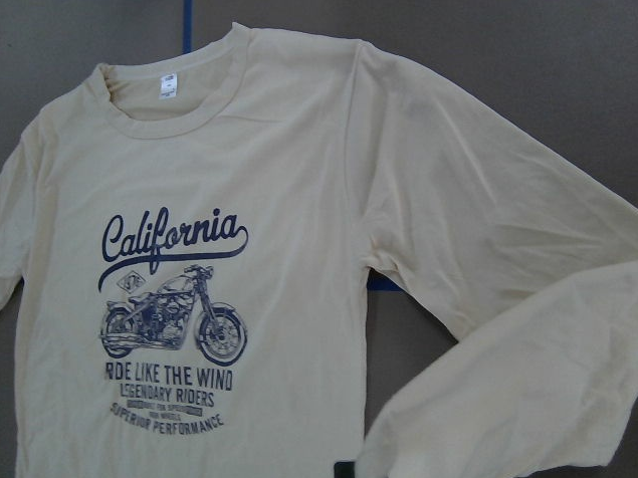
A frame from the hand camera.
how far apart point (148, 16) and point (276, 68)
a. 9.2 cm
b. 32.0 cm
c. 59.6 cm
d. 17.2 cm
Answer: d
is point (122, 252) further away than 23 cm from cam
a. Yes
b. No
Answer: a
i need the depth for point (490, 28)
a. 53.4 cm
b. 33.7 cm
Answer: b
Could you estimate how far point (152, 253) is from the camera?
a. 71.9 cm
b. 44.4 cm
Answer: b
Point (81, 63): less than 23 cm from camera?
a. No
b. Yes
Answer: a
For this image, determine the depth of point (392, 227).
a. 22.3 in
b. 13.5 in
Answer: b
